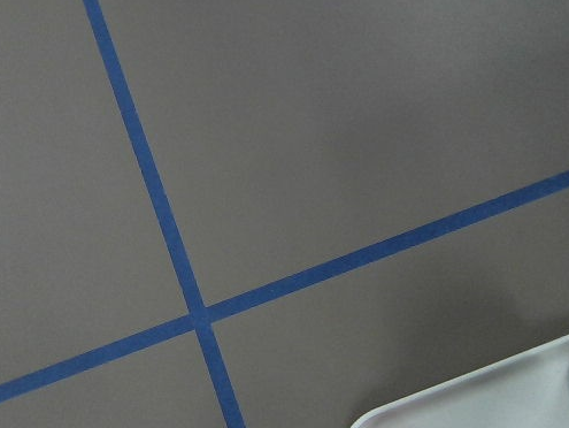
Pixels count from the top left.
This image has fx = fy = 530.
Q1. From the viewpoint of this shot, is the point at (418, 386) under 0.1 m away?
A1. no

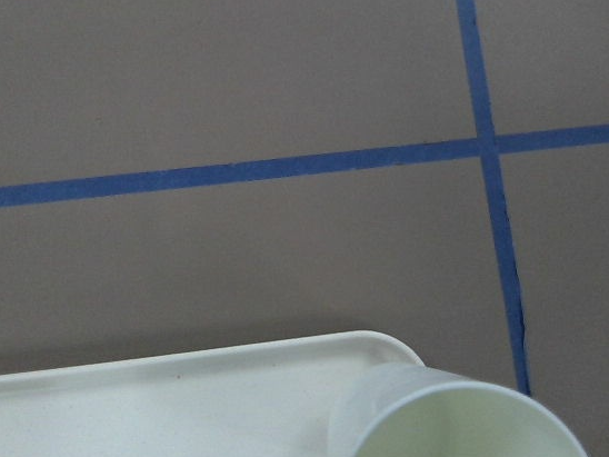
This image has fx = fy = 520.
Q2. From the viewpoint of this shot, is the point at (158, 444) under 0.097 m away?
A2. no

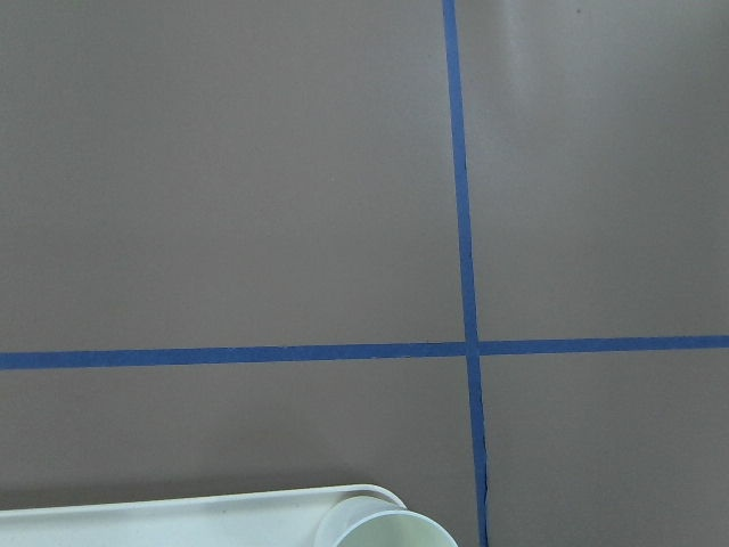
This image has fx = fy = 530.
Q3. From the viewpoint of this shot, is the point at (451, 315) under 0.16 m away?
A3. no

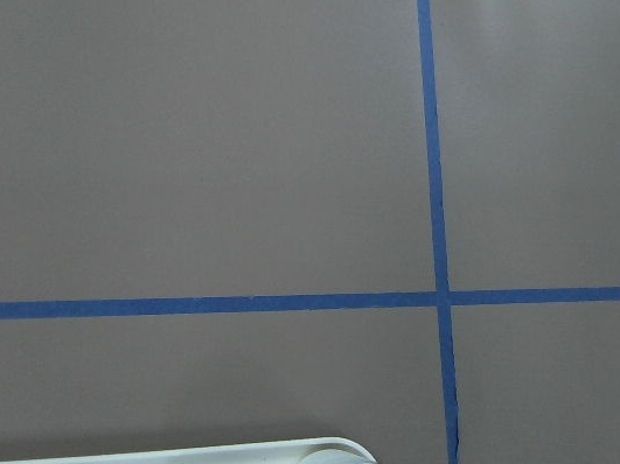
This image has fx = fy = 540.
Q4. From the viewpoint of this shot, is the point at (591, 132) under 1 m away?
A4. yes

